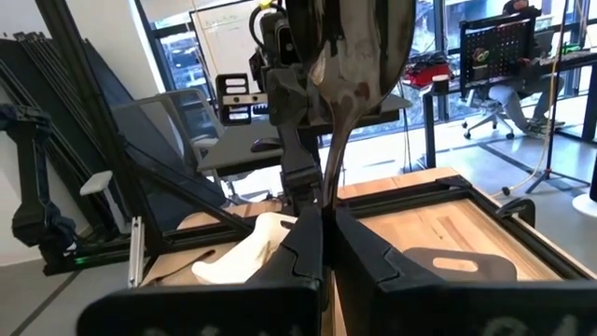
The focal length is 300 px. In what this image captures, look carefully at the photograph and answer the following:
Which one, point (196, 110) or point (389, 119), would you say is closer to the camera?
point (389, 119)

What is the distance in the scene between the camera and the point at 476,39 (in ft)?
6.221

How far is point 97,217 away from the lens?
2.777 m

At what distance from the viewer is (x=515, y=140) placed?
290.9cm

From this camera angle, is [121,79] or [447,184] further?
[121,79]

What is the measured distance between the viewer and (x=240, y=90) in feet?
1.109

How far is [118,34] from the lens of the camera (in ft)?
9.793

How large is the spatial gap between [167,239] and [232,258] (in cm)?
26.1

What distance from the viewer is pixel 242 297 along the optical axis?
0.112ft

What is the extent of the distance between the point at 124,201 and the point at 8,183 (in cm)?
252.2

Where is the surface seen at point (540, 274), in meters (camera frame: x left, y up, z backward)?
(-0.355, -0.161, -0.449)

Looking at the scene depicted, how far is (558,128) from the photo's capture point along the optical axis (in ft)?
9.652

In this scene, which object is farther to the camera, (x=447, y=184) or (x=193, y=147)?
(x=193, y=147)

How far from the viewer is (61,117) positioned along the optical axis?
7.932 feet

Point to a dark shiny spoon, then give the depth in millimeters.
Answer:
(359, 64), 88 millimeters

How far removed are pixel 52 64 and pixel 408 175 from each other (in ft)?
9.570

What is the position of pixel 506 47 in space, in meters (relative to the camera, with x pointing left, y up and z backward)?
(-1.303, 0.779, -1.932)

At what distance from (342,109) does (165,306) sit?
0.073 meters
